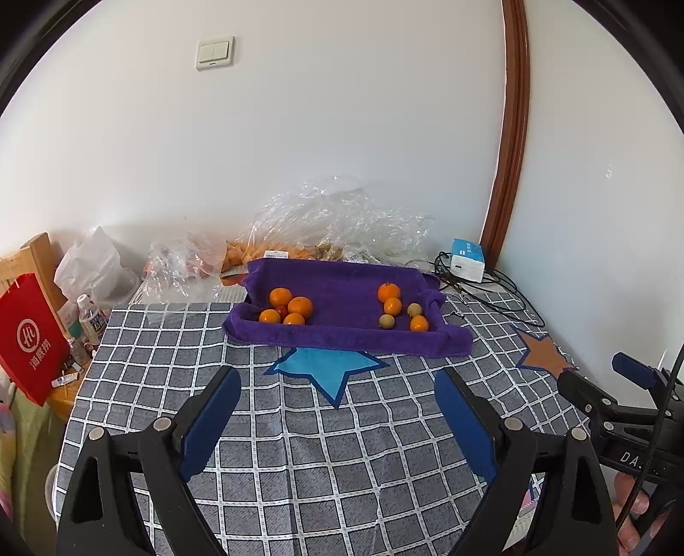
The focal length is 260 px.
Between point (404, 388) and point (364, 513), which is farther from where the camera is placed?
point (404, 388)

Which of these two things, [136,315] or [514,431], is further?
[136,315]

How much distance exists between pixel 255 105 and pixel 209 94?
0.119 metres

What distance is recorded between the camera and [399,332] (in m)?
0.375

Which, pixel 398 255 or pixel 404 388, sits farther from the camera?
pixel 398 255

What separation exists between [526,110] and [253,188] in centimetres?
79.0

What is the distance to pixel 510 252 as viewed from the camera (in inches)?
26.06

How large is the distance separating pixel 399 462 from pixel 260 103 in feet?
2.262

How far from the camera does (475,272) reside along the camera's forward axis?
58.5cm

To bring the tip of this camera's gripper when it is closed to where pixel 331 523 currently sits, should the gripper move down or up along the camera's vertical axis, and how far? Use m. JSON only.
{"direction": "down", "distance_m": 0.184}

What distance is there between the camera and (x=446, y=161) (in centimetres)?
59.2

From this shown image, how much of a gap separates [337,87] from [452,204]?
0.441 meters

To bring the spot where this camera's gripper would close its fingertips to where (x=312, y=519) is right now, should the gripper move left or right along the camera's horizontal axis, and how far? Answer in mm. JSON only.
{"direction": "left", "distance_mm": 24}

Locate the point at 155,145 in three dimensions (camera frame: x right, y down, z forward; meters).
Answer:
(-0.439, -0.366, 0.440)

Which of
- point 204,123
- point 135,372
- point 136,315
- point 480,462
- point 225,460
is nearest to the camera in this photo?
point 480,462

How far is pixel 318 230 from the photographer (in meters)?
0.599

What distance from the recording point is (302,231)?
0.590 meters

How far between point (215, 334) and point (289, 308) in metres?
0.127

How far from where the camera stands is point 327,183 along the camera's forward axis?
0.583 m

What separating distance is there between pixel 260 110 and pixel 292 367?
0.537m

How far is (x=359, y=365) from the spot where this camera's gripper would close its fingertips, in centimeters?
24.6

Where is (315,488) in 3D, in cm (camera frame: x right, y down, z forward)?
(-2.3, 19.3, 21.5)

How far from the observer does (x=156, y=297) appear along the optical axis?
40.6cm

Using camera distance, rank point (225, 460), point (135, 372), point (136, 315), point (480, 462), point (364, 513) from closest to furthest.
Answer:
point (480, 462) → point (364, 513) → point (225, 460) → point (135, 372) → point (136, 315)

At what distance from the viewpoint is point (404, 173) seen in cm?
59.8

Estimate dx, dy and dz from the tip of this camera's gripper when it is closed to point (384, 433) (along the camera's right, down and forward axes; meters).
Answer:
(0.055, 0.124, 0.143)

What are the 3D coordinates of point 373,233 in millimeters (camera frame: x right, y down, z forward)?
(85, -149, 601)
